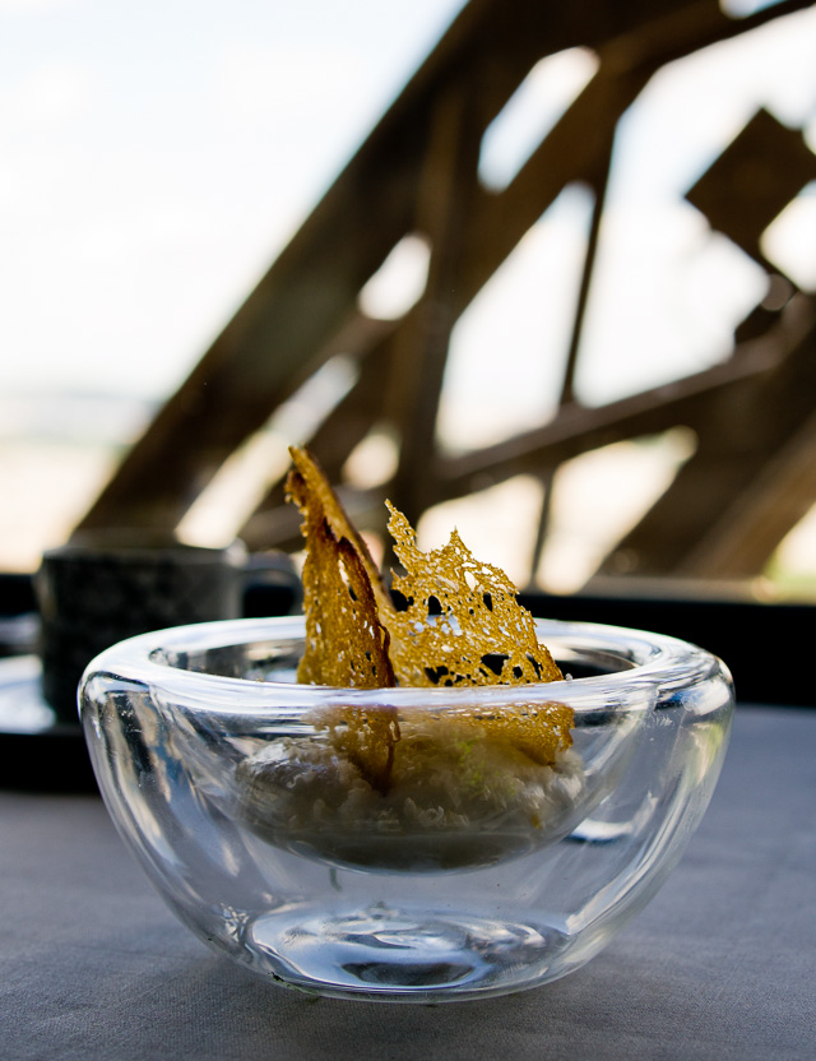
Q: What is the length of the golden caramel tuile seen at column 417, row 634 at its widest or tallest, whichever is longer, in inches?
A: 3.4
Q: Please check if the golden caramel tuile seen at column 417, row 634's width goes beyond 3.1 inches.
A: no
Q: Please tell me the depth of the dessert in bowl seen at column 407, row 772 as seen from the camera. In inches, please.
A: 12.0
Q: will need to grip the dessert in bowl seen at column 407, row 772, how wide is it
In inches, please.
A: 5.2
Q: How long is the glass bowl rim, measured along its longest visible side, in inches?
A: 5.5
